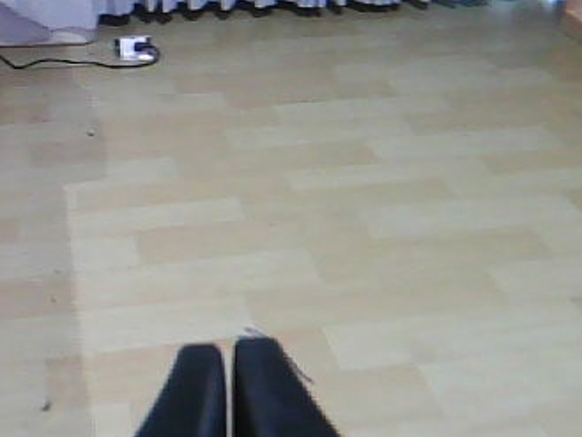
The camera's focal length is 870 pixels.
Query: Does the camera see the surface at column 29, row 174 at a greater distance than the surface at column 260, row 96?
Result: No
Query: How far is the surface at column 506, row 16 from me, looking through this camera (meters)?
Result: 3.12 m
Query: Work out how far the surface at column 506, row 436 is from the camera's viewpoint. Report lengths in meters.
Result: 1.40 m
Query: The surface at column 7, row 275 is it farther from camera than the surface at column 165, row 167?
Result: No
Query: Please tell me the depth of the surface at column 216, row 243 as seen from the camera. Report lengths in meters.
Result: 1.81 m
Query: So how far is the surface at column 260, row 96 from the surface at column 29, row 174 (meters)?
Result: 0.73 m
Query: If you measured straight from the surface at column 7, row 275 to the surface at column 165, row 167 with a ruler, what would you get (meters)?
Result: 0.53 m
